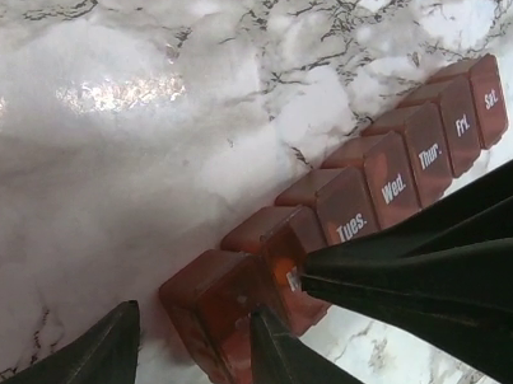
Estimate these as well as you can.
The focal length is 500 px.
For alignment with the pill box at x=402, y=172, would you move the gripper left or right? right
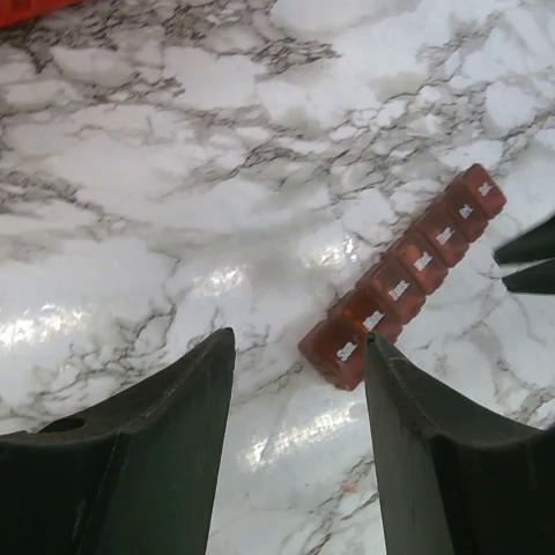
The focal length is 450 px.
For alignment with the strip at x=407, y=280, would you move the gripper left or right? right
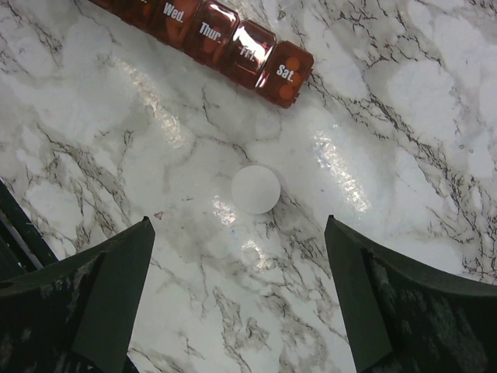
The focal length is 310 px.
For alignment with the white round cap at x=255, y=189, would you move the gripper left or right? right
